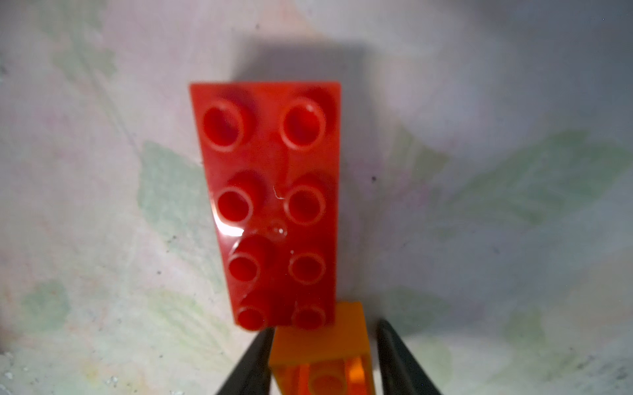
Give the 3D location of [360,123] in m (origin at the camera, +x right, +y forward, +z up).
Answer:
(0.012, 0.067, 0.023)

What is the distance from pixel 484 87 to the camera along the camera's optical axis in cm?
6.3

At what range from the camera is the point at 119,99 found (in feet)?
0.215

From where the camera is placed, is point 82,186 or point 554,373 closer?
point 82,186

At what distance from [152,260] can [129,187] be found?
2.8 cm

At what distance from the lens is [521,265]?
83 mm

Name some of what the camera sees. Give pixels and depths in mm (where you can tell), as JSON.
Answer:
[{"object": "studs-up red brick", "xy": [274, 205]}, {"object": "orange brick", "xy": [320, 349]}, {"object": "worktop", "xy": [102, 205], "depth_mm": 78}]

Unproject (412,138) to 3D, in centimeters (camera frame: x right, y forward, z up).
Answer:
(2.8, 6.8, 1.9)

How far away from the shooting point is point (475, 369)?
0.104 meters

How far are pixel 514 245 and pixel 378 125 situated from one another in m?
0.065

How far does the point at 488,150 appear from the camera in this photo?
0.226 feet

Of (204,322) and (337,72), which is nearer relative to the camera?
(337,72)

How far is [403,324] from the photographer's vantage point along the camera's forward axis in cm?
9.4

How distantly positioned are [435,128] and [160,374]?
0.511 ft

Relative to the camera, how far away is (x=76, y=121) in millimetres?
68

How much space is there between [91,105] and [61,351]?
0.112 metres

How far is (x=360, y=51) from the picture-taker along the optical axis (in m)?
0.060
